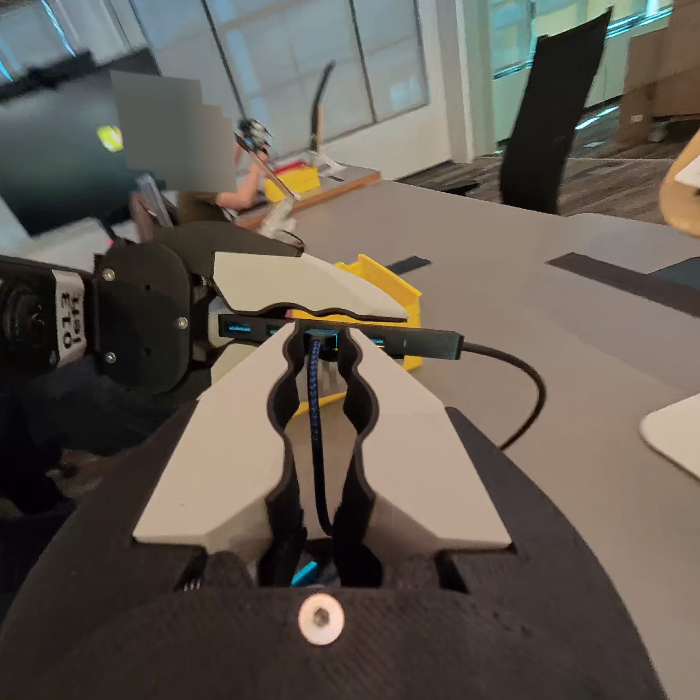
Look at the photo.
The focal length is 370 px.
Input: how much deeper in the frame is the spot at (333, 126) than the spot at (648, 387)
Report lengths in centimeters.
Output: 442
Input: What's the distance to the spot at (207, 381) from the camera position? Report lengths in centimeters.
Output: 17
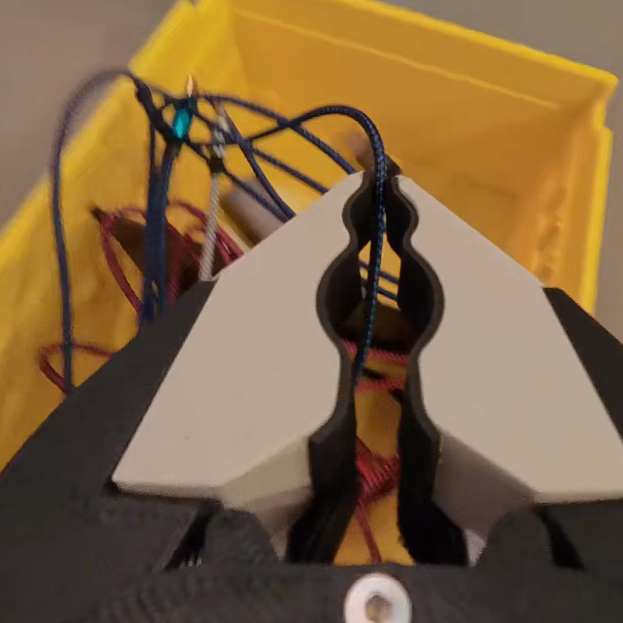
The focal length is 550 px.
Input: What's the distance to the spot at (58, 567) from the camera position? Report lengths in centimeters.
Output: 6
